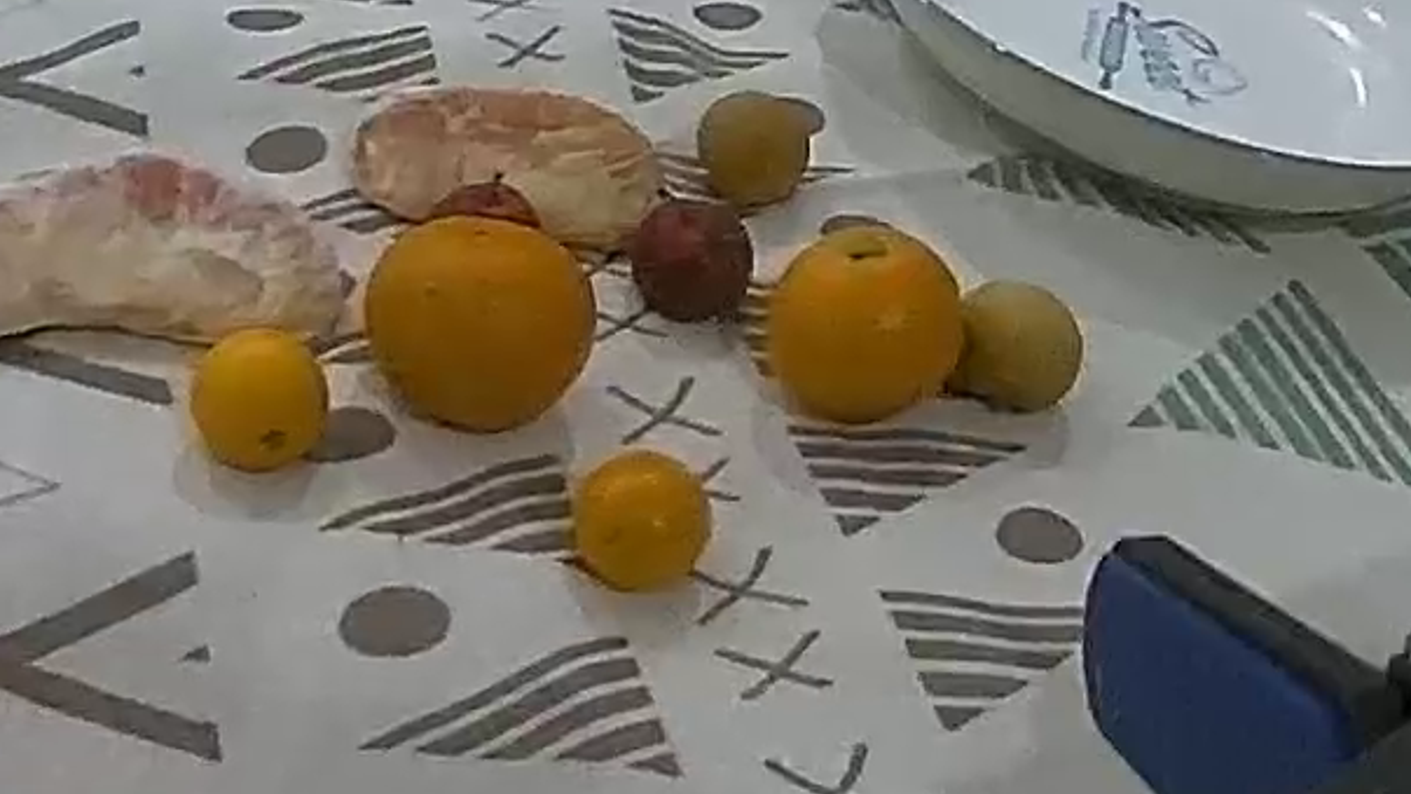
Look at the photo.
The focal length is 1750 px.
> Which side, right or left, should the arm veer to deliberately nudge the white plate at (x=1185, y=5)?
right
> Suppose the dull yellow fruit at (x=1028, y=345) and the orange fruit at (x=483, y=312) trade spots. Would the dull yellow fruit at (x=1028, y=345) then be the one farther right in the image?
no
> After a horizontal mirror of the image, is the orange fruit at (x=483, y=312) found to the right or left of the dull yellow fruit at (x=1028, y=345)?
right
